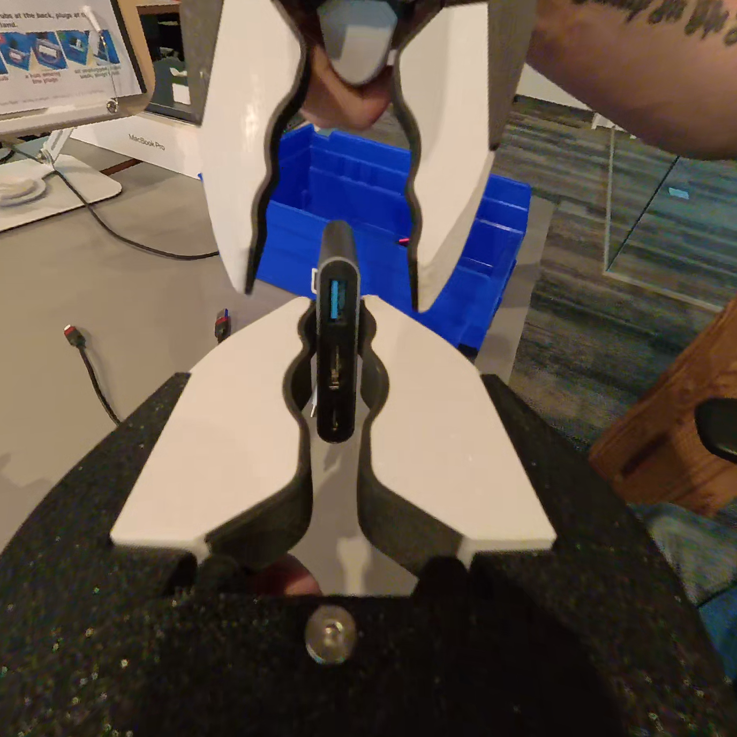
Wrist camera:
the point at x=651, y=320 or the point at x=408, y=26 farther away ... point at x=651, y=320
depth at the point at x=74, y=50 (millimetres) ... 398
the point at x=549, y=261 depth from viewpoint (millimetres) ... 2182
range delta the point at x=722, y=37 minus the point at x=448, y=21 (millimetres) ... 101
3D dist the point at x=549, y=261 to the point at x=651, y=320 (millimetres) ... 513
